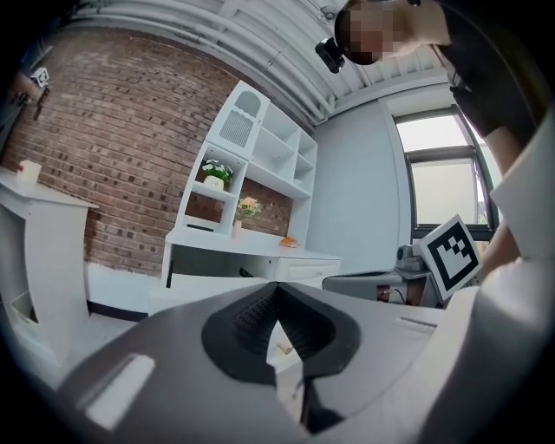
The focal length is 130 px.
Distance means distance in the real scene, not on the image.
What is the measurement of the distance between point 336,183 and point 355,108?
1251mm

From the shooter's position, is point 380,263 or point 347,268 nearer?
point 380,263

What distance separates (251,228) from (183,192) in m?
0.637

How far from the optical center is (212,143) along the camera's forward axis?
0.650 meters

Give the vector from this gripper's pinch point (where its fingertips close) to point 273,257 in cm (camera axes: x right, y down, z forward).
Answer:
(-2.4, 10.7, 41.6)

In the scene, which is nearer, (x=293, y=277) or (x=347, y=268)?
(x=293, y=277)

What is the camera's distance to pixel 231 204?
78.5 centimetres

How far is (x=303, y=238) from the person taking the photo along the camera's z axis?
1.189 m

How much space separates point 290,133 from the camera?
1.232 m

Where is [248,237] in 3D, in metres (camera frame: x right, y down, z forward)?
(-0.239, 0.150, 1.059)

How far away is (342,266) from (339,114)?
213.8cm

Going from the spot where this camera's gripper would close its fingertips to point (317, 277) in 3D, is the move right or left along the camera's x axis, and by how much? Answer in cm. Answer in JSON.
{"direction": "right", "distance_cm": 22.1}

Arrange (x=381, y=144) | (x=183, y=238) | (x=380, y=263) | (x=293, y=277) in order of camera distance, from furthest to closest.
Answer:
(x=381, y=144), (x=380, y=263), (x=293, y=277), (x=183, y=238)

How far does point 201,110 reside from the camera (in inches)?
32.64

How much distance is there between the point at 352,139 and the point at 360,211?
95.0 centimetres

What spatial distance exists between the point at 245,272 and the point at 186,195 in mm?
507

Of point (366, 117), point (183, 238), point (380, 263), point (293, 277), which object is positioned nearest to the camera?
point (183, 238)

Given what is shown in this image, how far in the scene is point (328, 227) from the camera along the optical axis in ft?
4.476

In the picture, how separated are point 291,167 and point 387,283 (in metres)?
1.105

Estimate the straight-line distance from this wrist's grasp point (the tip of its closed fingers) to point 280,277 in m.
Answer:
0.443

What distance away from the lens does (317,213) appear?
1.500 meters

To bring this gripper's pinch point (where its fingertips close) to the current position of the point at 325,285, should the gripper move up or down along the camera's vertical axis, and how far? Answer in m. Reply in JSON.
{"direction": "down", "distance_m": 0.042}

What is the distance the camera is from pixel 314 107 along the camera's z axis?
1.384m

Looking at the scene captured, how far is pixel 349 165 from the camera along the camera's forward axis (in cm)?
132.4

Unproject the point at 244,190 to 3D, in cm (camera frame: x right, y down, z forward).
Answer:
(-29.3, -25.3, 111.7)

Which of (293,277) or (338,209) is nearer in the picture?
(293,277)

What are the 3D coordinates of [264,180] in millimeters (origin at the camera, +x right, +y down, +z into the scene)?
(-113, -325, 1082)
